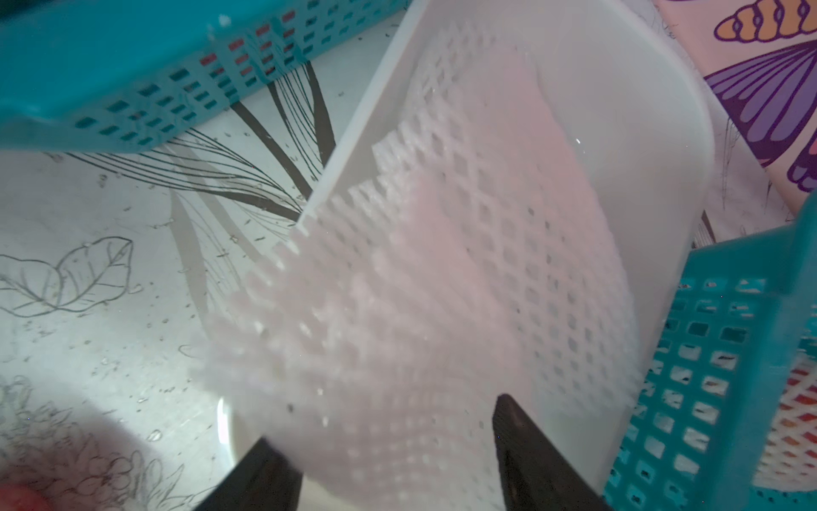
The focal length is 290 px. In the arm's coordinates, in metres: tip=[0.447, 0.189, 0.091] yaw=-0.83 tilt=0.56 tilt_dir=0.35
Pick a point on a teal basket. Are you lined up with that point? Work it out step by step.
Teal basket: at (117, 73)
Where the gripper would land: (372, 349)
Gap right in the image ≈ -0.067 m
Gap up in the image ≈ 0.080 m
Image right, in the arm's axes = (cos(yaw), sin(yaw)) = (cos(-0.83), sin(-0.83)) = (0.675, -0.738)
Image up, in the arm's axes = (-sin(yaw), cos(yaw)) = (0.738, 0.675)
Move = gap right × image right + gap up × image up = -0.067 × (0.675, -0.738) + 0.080 × (0.738, 0.675) = (0.014, 0.103) m
New position = tip + move = (0.447, 0.189) + (0.014, 0.103) = (0.461, 0.292) m
Length of the move = √(0.014² + 0.103²) = 0.104 m
Lined up (within 0.02 m)? 0.104 ≥ 0.02, so no
